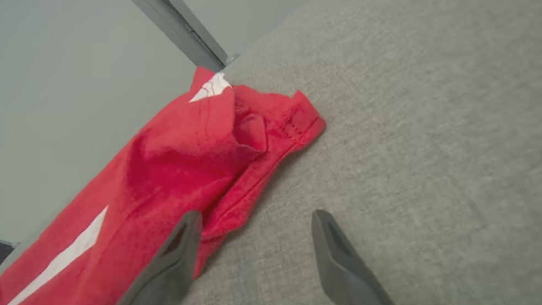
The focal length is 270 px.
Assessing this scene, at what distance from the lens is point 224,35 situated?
548 millimetres

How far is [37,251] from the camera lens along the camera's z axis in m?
0.185

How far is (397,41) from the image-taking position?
0.468 ft

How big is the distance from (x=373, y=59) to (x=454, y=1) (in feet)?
0.138

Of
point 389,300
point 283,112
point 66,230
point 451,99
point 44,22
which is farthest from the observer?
point 44,22

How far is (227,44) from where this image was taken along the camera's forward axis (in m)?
0.561

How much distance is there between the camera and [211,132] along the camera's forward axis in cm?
11.8

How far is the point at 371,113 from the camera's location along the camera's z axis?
124 millimetres

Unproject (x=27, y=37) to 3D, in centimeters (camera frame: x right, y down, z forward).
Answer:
(-44.1, -21.1, 48.6)

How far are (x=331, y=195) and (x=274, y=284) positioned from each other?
0.136 feet

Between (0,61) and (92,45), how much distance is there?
186mm

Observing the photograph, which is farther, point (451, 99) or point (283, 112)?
point (283, 112)

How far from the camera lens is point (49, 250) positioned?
0.180 metres

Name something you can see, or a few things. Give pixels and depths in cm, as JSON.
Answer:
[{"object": "shorts", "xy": [163, 177], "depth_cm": 12.9}]

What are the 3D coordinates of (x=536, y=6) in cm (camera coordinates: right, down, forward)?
(10.0, -5.5, 11.2)

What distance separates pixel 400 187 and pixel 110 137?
0.717 m

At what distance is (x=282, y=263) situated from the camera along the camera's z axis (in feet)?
0.335

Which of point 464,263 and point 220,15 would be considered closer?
point 464,263
